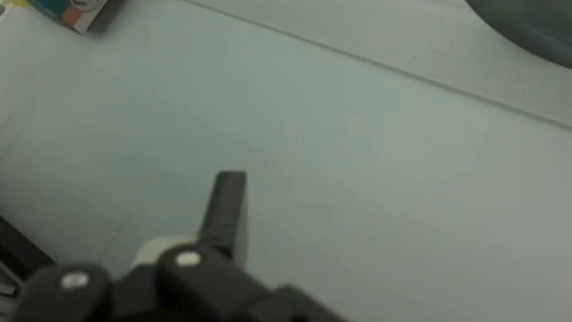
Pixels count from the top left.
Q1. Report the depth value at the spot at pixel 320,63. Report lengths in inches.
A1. 36.0 inches

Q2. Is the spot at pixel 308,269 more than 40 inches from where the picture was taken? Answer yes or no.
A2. no

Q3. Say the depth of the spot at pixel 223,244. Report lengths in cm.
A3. 12.7 centimeters

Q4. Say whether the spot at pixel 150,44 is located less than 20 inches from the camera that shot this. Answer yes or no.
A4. no

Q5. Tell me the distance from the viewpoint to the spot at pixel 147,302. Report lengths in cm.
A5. 11.5 centimeters

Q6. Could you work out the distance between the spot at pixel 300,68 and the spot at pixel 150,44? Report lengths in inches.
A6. 12.0 inches

